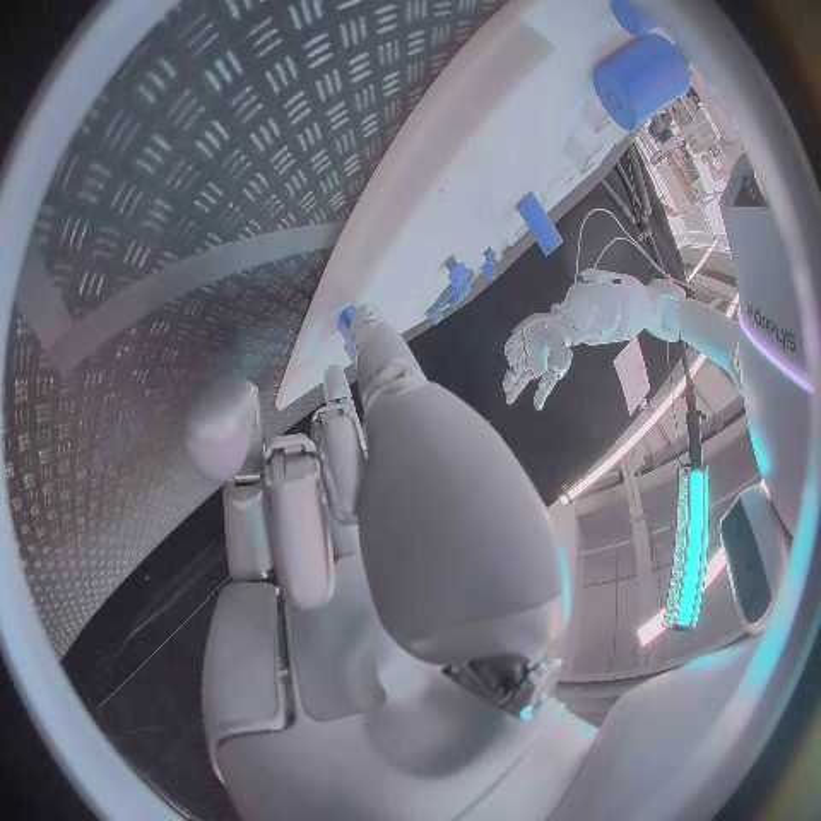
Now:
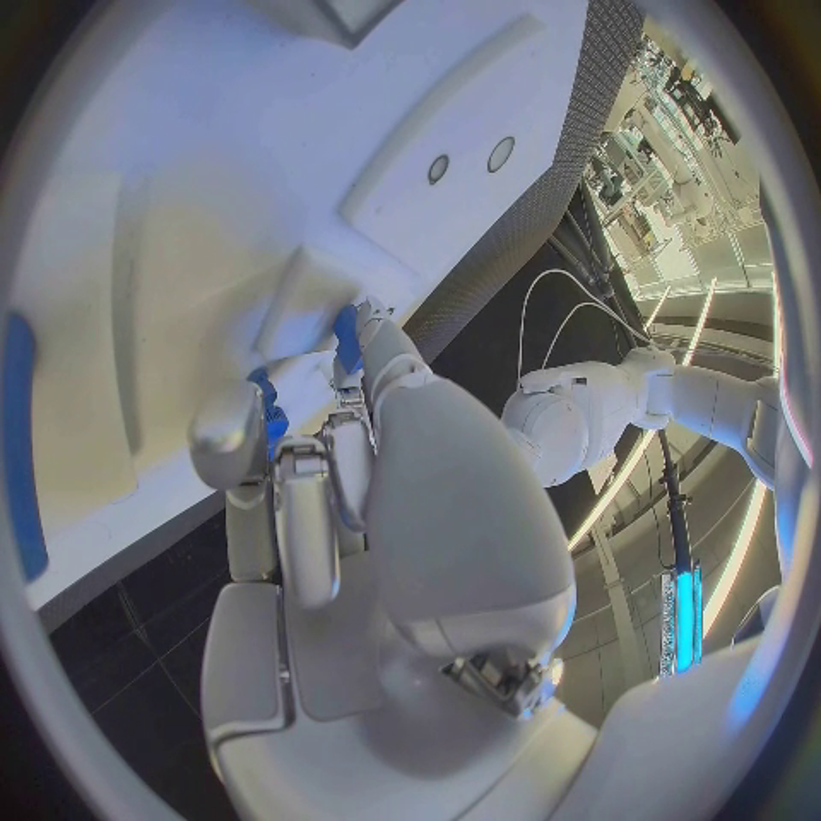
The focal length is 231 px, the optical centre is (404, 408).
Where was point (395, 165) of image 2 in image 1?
[561, 178]
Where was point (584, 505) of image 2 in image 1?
[617, 423]
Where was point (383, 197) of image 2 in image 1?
[553, 186]
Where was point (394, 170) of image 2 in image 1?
[559, 179]
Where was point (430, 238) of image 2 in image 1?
[552, 196]
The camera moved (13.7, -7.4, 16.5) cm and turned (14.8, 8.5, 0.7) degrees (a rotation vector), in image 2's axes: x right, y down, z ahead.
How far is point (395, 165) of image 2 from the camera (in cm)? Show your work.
Match in image 1: (561, 178)
Lens distortion: too large to triangulate
Estimated depth ≈ 6.7 cm
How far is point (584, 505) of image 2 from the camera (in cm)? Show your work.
Match in image 1: (617, 423)
Lens distortion: too large to triangulate
Estimated depth ≈ 94.7 cm
